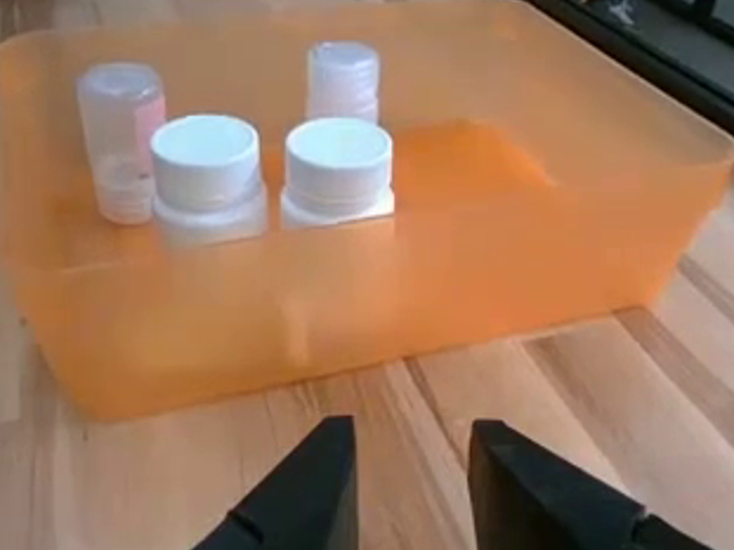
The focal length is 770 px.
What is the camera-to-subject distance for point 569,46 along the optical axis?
36.4 cm

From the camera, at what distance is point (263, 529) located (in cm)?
7.1

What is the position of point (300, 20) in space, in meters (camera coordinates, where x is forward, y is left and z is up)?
(0.369, 0.032, 0.120)

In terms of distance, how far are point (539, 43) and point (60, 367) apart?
27.7cm

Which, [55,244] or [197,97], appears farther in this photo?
[197,97]

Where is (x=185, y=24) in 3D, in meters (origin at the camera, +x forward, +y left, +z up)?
(0.350, 0.082, 0.113)

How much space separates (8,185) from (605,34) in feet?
1.321

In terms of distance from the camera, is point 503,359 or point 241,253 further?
point 503,359

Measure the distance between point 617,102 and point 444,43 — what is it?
0.344 feet

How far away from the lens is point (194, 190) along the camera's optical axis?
0.804ft

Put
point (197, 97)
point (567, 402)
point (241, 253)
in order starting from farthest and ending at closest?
point (197, 97) → point (567, 402) → point (241, 253)

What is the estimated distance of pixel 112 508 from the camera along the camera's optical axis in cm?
22.1

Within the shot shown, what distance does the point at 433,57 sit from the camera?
40.5cm

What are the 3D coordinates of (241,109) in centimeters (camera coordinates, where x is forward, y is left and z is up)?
(38.1, 6.2, 8.1)

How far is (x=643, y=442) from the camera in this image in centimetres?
25.2

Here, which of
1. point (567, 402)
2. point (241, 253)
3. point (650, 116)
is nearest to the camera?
point (241, 253)

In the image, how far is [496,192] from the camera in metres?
0.371

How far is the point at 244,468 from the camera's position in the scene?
0.774ft

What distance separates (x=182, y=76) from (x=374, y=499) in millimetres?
227

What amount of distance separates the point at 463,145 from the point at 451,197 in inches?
2.18

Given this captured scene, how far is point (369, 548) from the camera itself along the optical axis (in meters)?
0.214

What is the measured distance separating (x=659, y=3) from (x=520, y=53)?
10.523 ft

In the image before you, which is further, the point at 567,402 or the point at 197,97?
the point at 197,97
